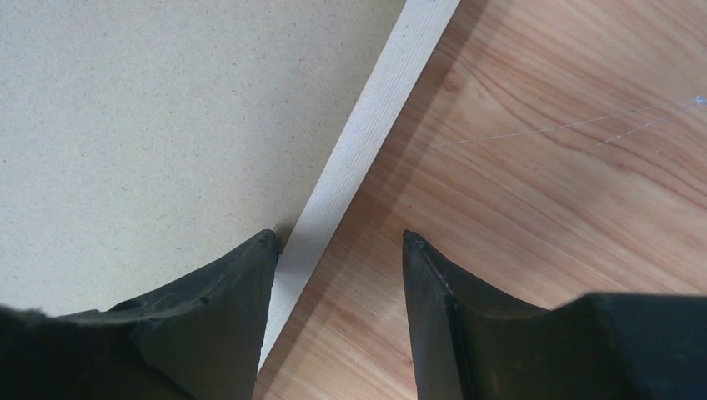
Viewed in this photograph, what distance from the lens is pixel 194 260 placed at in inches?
6.73

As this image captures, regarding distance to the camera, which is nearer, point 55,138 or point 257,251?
point 257,251

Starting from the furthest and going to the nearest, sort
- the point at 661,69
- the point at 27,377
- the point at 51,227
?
the point at 51,227
the point at 661,69
the point at 27,377

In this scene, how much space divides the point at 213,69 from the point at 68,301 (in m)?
0.155

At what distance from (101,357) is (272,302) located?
114 mm

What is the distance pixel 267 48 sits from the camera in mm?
139

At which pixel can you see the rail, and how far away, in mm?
(367,125), 137 mm

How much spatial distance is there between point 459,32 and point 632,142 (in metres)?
0.074

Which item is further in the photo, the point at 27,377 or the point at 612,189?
the point at 612,189

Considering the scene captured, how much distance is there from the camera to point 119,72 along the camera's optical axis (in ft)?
0.496

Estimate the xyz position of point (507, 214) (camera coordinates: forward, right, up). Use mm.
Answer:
(143, 63, -7)

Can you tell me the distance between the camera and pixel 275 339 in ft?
0.559

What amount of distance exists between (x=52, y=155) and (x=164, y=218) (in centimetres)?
6.1

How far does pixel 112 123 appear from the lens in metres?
0.157

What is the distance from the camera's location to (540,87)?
12.8 centimetres

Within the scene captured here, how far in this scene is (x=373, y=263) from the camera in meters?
0.159

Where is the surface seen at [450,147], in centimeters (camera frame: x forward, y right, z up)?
(14.0, 3.9, 2.0)

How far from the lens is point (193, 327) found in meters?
0.075
